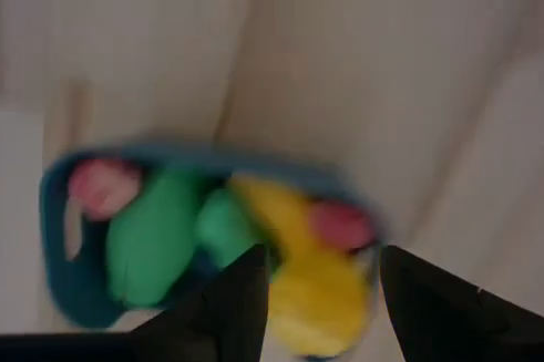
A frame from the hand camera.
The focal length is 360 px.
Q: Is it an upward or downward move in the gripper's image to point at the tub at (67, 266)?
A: Down.
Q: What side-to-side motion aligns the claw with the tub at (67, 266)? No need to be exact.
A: Left by 12 centimeters.
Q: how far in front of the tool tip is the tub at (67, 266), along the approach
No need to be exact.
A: 6 centimeters.
